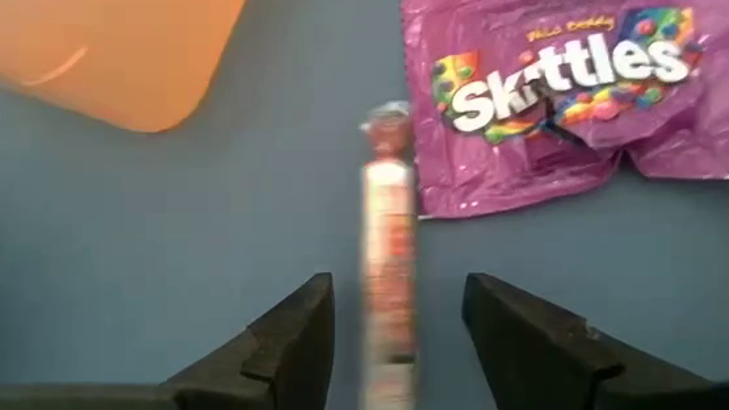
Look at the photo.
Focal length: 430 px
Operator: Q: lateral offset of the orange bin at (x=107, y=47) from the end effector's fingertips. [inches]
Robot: 2.7in to the left, more or less.
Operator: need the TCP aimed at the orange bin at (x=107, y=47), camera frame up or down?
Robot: Shift up.
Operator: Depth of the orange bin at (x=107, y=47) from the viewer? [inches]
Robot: I'd say 3.9in.
